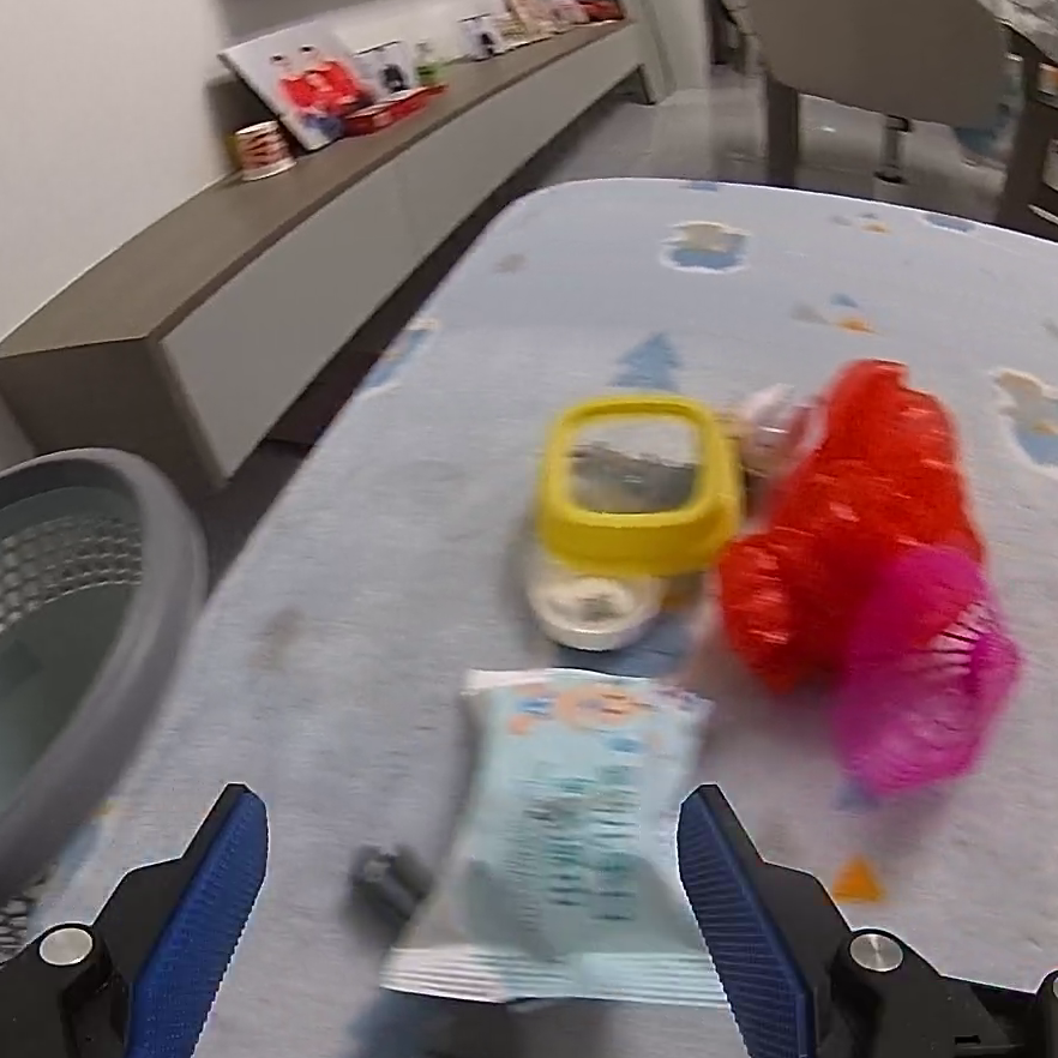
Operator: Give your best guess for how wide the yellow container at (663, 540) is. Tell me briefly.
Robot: Just about 2.6 inches.
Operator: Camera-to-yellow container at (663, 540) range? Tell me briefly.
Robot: About 8.8 inches from the camera.
